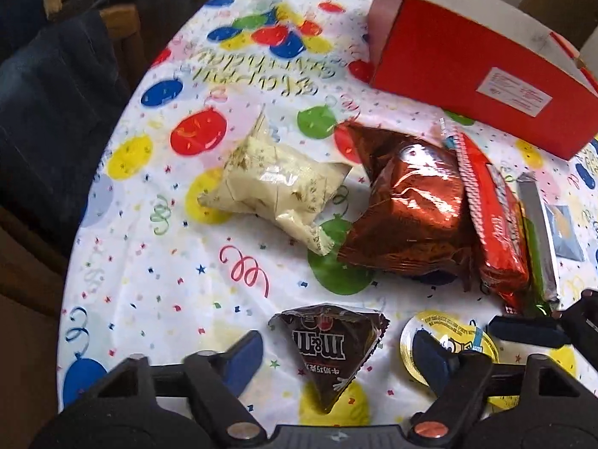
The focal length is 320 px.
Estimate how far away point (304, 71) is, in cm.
27.2
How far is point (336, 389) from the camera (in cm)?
14.8
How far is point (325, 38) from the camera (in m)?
0.31
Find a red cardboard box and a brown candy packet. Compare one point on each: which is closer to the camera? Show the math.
Red cardboard box: at (447, 45), depth ≈ 22.2 cm
Brown candy packet: at (416, 228), depth ≈ 15.4 cm
Comparison: 15.4 < 22.2
Answer: brown candy packet
